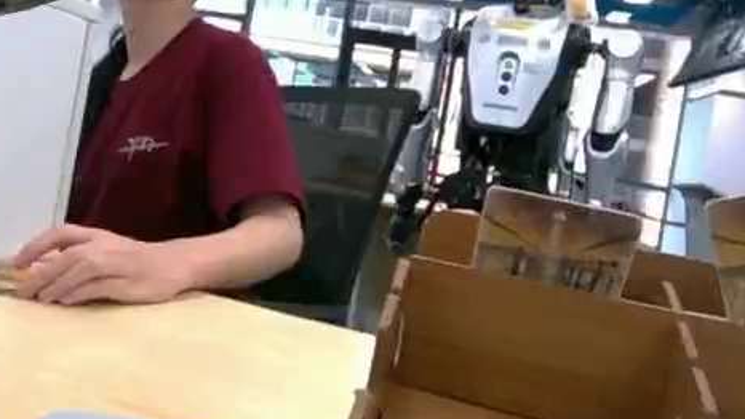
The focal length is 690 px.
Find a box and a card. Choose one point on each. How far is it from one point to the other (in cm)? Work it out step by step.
Box: at (605, 354), depth ≈ 23.8 cm
Card: at (558, 242), depth ≈ 24.3 cm
Difference in the image plane ≈ 4.1 cm
Depth difference = 24.3 - 23.8 = 0.5 cm
Straight-line distance = √(difference in the image plane² + depth difference²) = √(4.1² + 0.5²) = 4.1 cm
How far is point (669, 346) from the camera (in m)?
0.23
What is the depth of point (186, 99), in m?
0.83
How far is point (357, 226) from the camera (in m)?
0.97
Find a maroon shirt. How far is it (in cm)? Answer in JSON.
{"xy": [186, 154], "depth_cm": 82.9}
